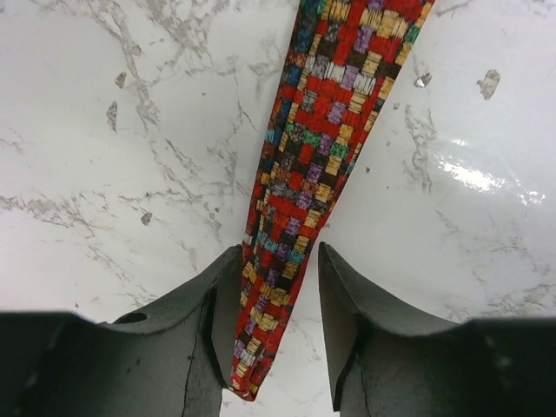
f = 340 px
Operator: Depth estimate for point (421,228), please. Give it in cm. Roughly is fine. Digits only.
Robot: 16
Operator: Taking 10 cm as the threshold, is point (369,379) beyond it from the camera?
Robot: nope
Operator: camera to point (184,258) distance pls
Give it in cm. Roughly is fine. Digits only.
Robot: 21
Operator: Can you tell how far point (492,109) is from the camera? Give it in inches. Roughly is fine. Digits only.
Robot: 5
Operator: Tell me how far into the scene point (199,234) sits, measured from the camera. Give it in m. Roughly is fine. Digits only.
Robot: 0.20
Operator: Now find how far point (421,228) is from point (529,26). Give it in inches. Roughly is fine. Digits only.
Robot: 4
